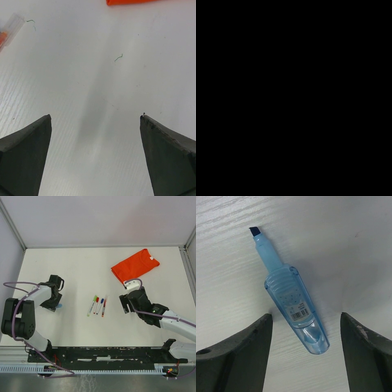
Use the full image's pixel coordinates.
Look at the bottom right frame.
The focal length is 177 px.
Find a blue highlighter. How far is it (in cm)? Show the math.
Position in the image: (295, 306)
Edges: (256, 226), (316, 354)
Apparent span = √((316 - 256)² + (354 - 226)²) = 141 px
Physical span ≈ 11.5 cm
Depth = focal length · physical span / apparent span = 177 · 11.5 / 141 = 14.4 cm
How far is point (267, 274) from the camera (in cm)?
13.4
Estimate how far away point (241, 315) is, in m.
0.147
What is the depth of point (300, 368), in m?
0.178
